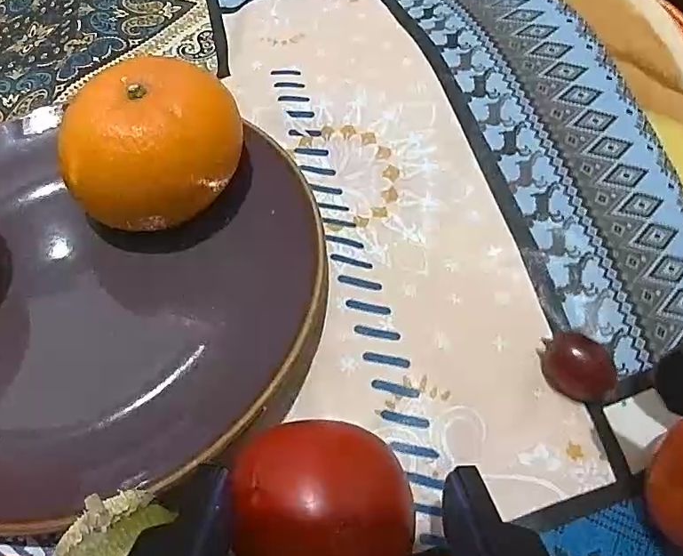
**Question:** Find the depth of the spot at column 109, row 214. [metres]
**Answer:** about 0.175 metres

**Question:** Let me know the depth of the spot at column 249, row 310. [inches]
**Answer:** about 6.8 inches

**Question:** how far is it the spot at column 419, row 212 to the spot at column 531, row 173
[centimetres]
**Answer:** about 5.0 centimetres

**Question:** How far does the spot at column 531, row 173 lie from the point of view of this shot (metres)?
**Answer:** about 0.208 metres

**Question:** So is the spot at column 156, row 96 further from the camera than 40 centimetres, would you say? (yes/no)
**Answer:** no

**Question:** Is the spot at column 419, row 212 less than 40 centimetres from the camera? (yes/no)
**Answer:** yes

